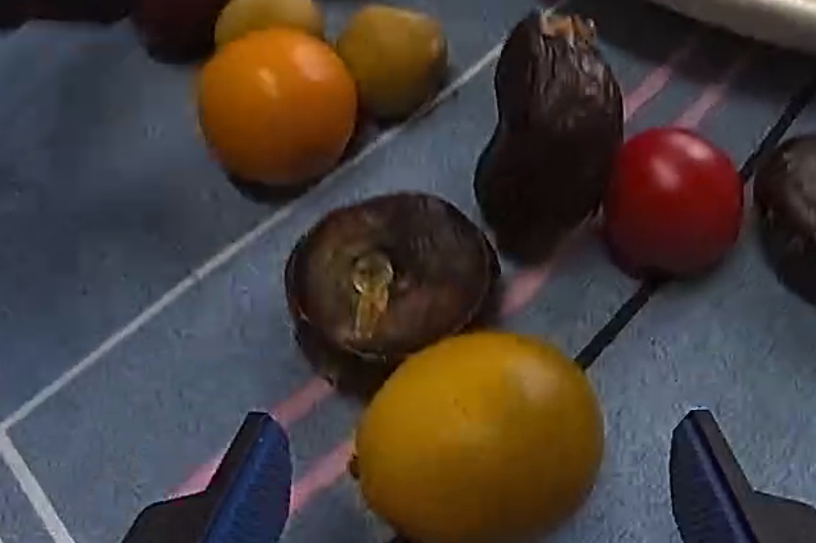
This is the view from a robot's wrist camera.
Q: Please report the distance between the lens and the yellow fruit at (483, 440).
A: 118 millimetres
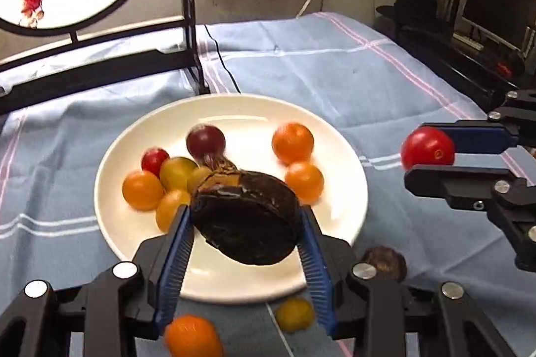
Q: Please report the distance between the lens and the wrinkled dark-brown fruit at (246, 213).
A: 96 millimetres
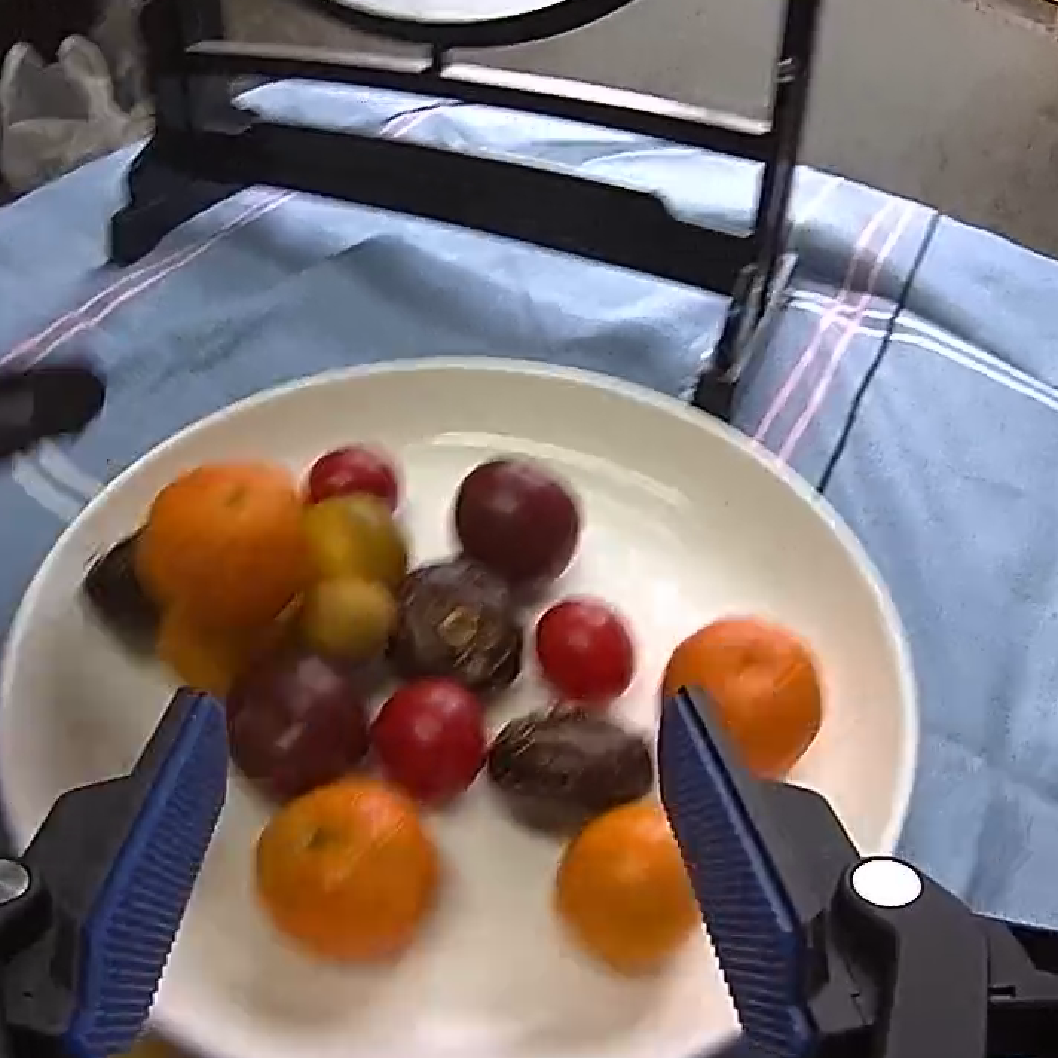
Q: Please report the distance between the lens and the white plate.
A: 184 millimetres
